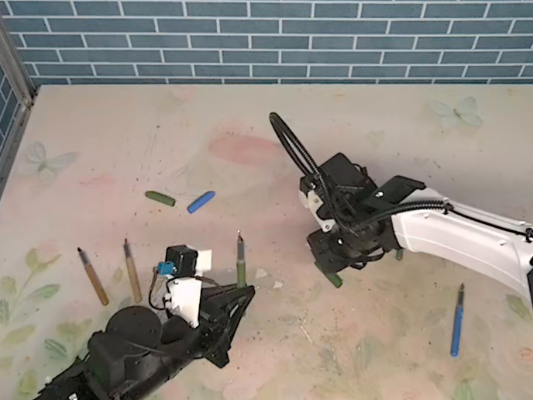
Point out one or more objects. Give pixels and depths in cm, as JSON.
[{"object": "blue pen cap", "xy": [204, 199], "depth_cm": 105.4}]
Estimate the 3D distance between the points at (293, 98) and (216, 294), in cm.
59.5
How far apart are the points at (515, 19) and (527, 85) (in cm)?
19.2
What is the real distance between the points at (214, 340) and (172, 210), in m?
0.42
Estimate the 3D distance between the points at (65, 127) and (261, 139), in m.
0.41
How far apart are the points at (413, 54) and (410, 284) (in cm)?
49.1
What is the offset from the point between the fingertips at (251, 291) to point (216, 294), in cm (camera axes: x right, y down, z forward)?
-4.3, -0.5, -3.2
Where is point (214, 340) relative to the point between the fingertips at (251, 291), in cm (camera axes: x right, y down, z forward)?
-3.9, 3.1, -9.9
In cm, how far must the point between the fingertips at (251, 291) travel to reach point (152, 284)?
15.8
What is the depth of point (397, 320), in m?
0.91
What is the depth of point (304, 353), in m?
0.88
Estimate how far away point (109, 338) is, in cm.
57.5
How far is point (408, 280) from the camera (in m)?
0.96
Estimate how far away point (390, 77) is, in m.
1.25
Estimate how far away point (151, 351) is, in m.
0.57
